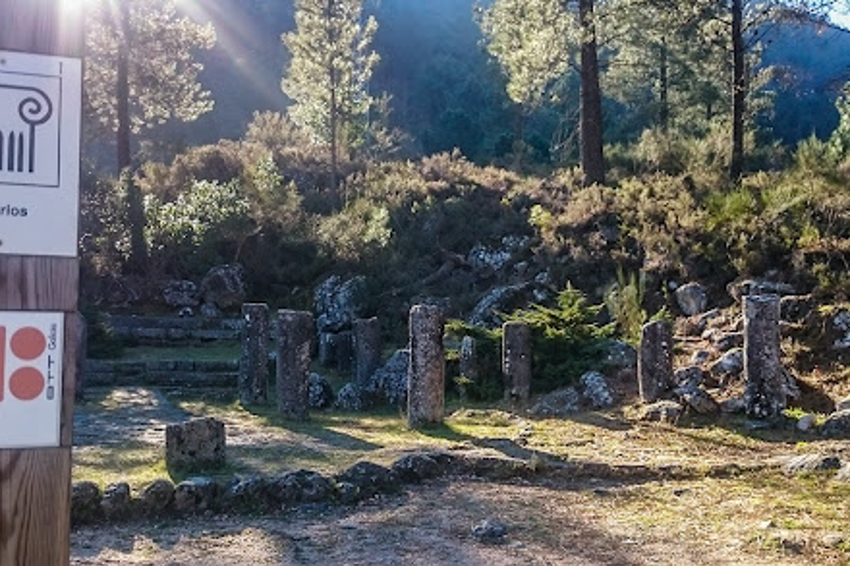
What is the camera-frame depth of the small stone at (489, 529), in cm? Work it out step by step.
Opposite edges: (470, 531), (508, 529)
Real span parallel to the image plane ≈ 24.8 cm
Span in pixels = √((508 − 470)² + (531 − 529)²) = 38 px
Focal length ≈ 940 px
Distance from the camera = focal length × real span ÷ span in pixels = 940 × 24.8 ÷ 38 = 613.5 cm
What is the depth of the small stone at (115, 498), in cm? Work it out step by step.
Opposite edges: (116, 482), (116, 520)
Real span parallel to the image plane ≈ 27.1 cm
Span in pixels = 520 − 482 = 38 px
Distance from the camera = focal length × real span ÷ span in pixels = 940 × 27.1 ÷ 38 = 670.4 cm
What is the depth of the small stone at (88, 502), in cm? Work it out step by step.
Opposite edges: (86, 481), (86, 524)
Real span parallel to the image plane ≈ 30.7 cm
Span in pixels = 524 − 481 = 43 px
Distance from the camera = focal length × real span ÷ span in pixels = 940 × 30.7 ÷ 43 = 671.1 cm
